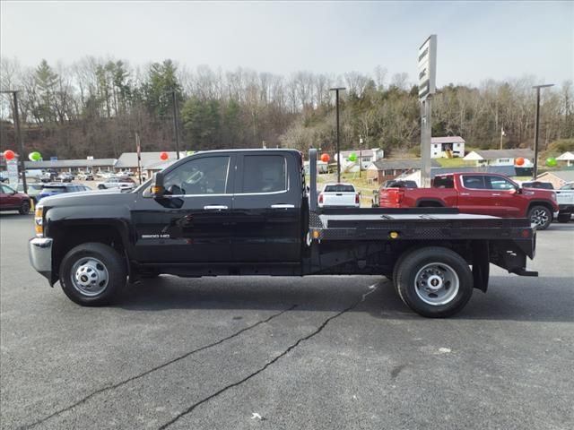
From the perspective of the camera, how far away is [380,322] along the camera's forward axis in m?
4.54

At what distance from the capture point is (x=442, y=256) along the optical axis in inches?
181

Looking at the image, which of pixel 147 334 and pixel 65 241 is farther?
pixel 65 241

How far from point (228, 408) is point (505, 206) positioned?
12.1 m

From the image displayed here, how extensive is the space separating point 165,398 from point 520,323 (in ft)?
12.7

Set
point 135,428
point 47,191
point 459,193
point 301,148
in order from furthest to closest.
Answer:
point 301,148 > point 47,191 > point 459,193 > point 135,428

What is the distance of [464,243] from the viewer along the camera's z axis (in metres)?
4.98

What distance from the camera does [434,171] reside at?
4662 cm

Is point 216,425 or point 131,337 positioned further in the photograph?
point 131,337

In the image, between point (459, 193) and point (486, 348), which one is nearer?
point (486, 348)

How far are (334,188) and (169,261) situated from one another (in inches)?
601

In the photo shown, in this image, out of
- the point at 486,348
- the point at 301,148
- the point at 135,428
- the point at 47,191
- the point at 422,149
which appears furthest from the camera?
the point at 301,148

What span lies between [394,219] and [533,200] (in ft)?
34.8

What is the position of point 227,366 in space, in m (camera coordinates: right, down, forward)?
(-0.53, 1.34, 3.45)

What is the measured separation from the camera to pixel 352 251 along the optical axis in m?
4.92

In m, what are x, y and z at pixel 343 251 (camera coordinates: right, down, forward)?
(0.72, 0.46, 4.92)

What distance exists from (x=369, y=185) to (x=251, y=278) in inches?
1887

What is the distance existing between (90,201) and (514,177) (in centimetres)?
6588

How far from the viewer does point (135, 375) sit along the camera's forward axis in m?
3.31

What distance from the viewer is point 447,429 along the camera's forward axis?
8.36 feet

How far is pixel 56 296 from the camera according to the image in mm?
5648

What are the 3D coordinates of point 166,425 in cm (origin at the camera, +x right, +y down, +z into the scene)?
(-81, 142, 262)

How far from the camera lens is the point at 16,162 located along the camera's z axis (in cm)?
2420
